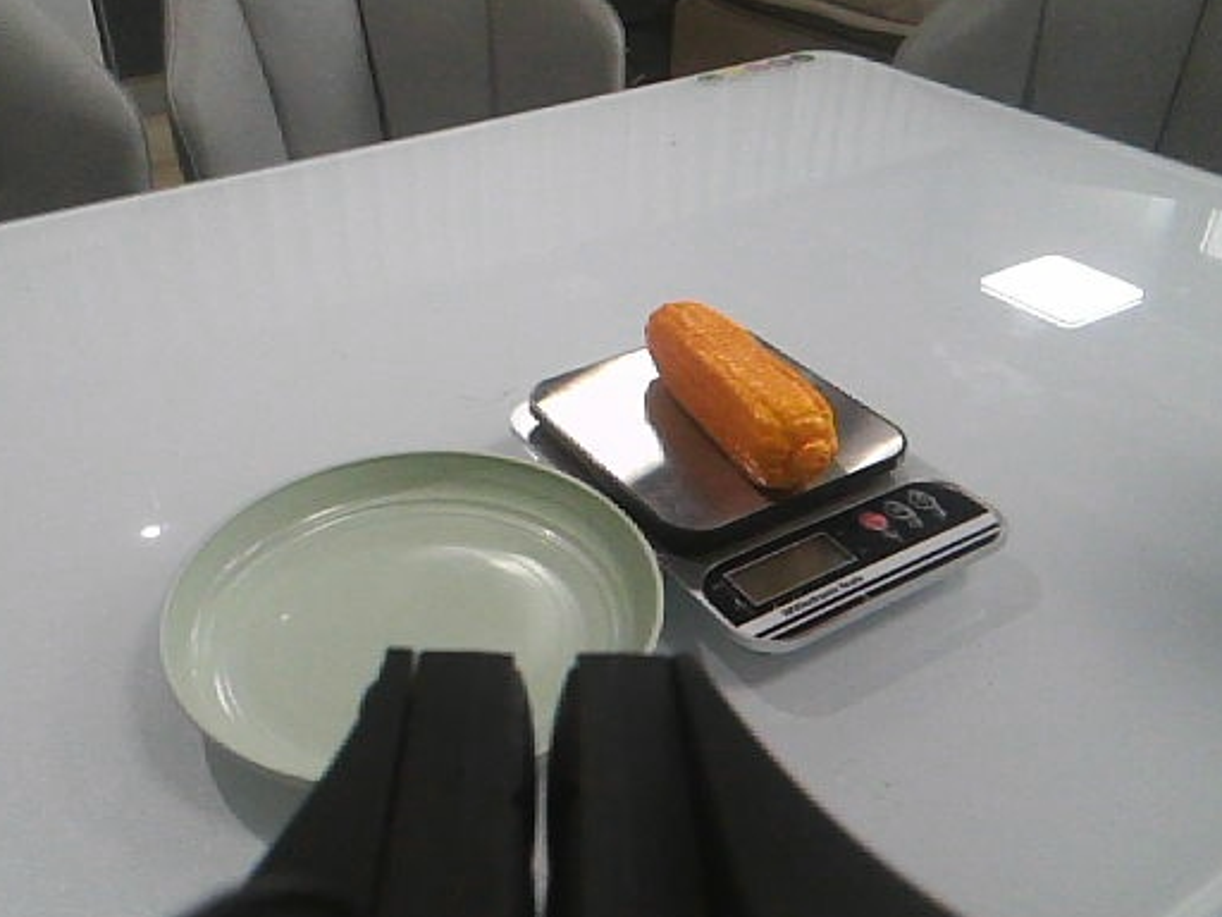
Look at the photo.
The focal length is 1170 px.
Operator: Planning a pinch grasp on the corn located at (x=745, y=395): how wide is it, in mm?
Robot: Roughly 47 mm
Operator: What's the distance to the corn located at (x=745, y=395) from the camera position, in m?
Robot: Roughly 0.502 m
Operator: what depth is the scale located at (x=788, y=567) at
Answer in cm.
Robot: Roughly 48.5 cm
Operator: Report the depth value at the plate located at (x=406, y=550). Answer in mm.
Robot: Roughly 523 mm
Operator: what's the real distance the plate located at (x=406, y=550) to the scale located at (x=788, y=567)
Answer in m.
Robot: Roughly 0.167 m
